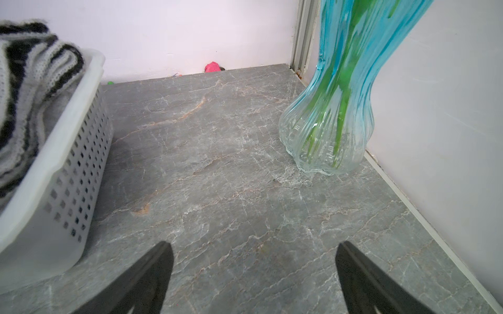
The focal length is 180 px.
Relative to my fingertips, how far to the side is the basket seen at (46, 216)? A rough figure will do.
left 15 cm
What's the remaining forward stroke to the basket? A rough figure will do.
3 cm
